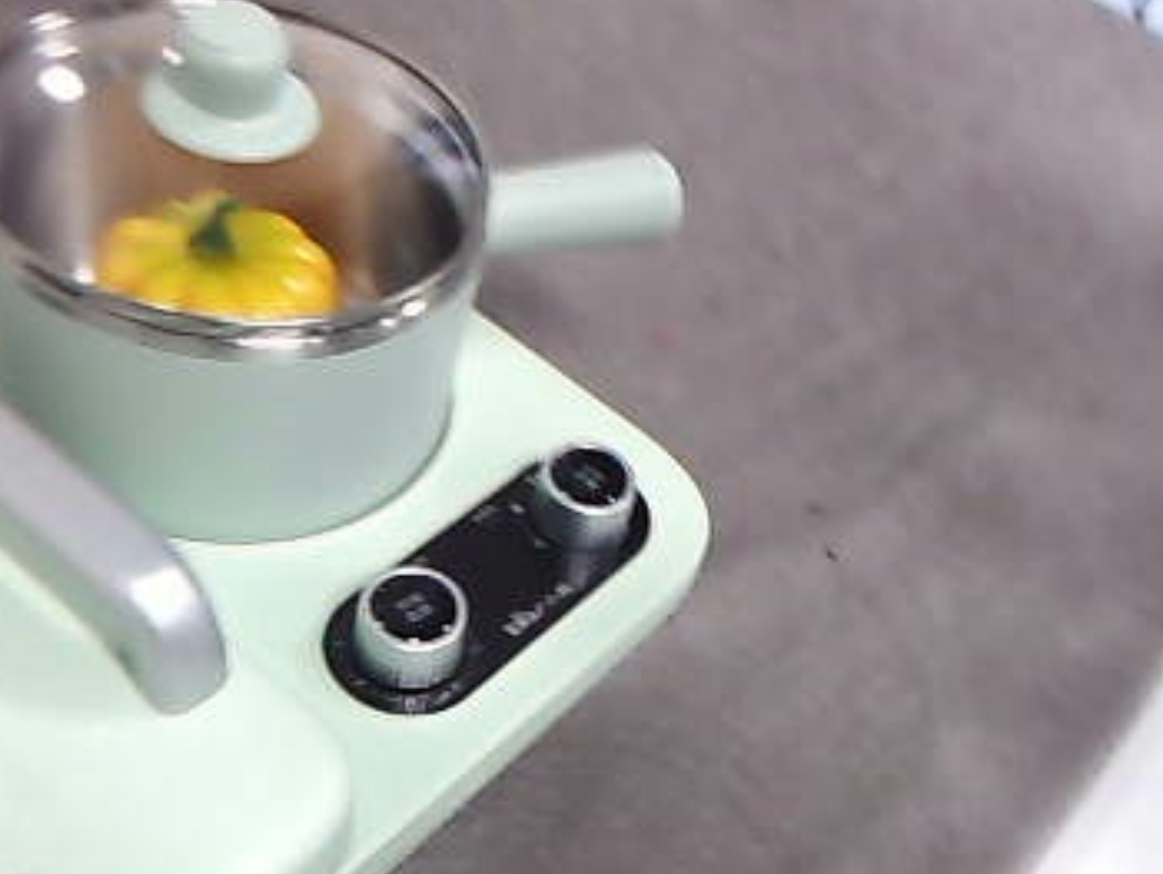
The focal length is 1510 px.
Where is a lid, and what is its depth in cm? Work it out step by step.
Pixel: (124, 108)
Edges: (174, 348), (259, 7)
Span in the image = sqrt((259 - 174)**2 + (348 - 7)**2) = 351 px
True span ~ 10.1 cm
Distance = focal length * true span / span in the image = 1510 * 10.1 / 351 = 43.5 cm
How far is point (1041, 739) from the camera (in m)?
0.560
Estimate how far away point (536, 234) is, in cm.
52.2
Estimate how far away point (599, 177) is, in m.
0.527
